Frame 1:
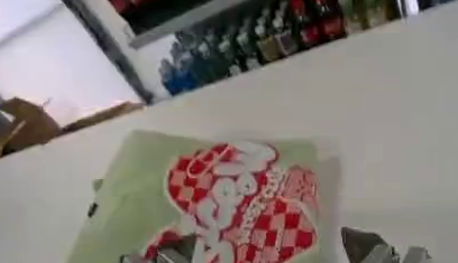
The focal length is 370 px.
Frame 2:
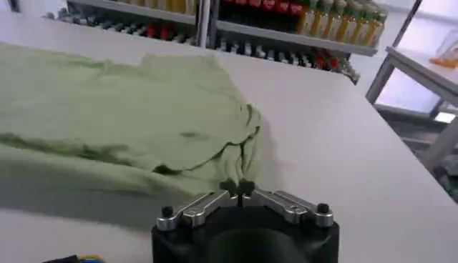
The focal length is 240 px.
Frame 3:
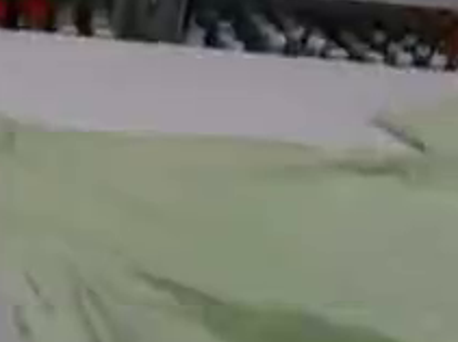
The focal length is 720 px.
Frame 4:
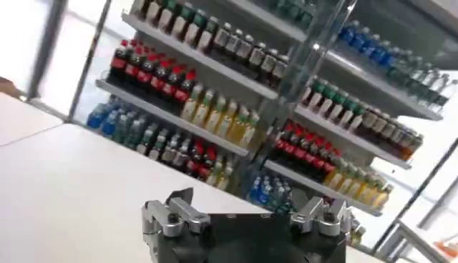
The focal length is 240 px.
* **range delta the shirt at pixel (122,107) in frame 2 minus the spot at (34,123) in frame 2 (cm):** 6.3
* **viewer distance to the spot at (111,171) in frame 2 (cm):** 22.9
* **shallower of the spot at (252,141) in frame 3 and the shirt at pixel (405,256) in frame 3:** shirt at pixel (405,256) in frame 3
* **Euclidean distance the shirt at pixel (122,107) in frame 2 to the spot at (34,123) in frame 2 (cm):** 10.9
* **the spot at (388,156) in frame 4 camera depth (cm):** 148.1
